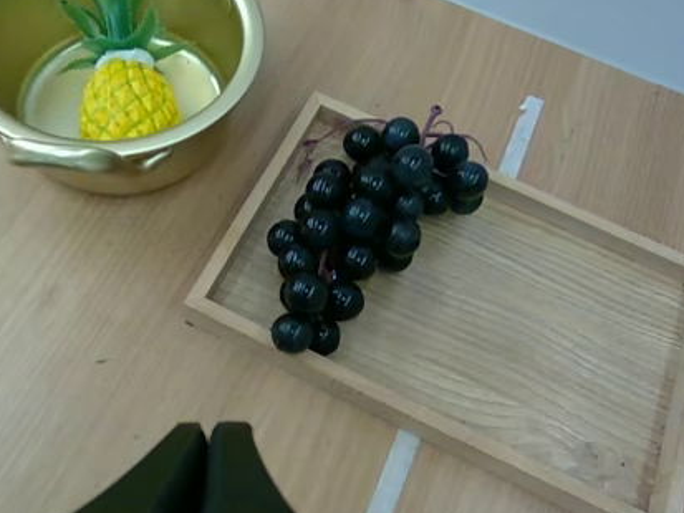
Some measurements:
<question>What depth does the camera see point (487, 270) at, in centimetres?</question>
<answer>approx. 37.6cm</answer>
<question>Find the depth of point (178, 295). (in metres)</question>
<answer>approx. 0.350m</answer>
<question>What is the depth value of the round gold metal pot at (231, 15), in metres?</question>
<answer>approx. 0.372m</answer>
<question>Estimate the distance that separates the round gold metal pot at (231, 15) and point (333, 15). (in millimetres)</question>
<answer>approx. 113mm</answer>
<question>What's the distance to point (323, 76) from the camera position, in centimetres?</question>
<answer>approx. 43.6cm</answer>
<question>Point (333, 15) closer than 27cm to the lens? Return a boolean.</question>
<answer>false</answer>
